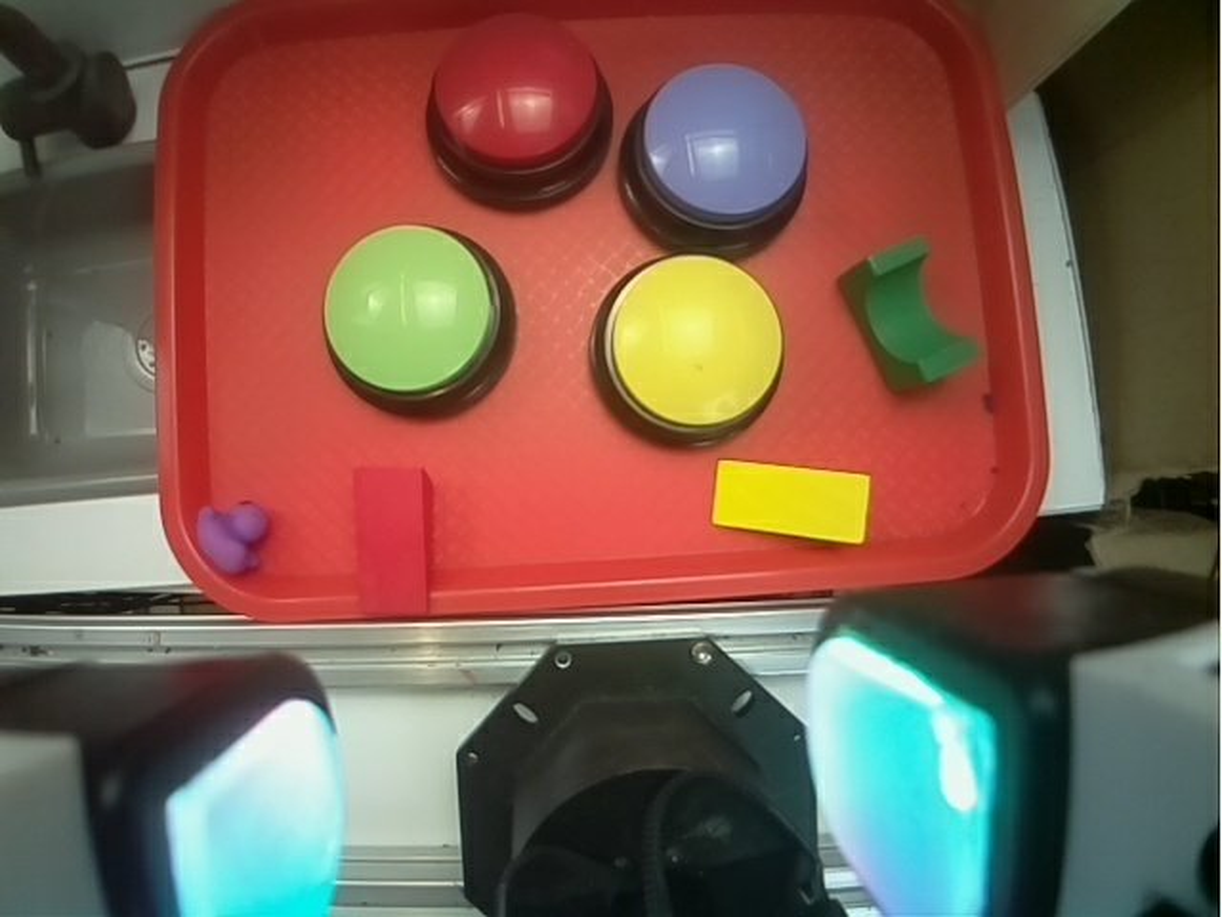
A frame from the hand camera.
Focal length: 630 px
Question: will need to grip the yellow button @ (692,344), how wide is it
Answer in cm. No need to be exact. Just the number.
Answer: 7

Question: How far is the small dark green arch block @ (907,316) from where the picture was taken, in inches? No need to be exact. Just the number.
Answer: 11

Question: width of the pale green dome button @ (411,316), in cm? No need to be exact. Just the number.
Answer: 8

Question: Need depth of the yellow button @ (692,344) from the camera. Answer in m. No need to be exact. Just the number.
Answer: 0.26

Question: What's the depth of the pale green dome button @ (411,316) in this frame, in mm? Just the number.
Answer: 265

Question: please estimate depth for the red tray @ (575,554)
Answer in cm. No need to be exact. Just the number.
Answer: 29

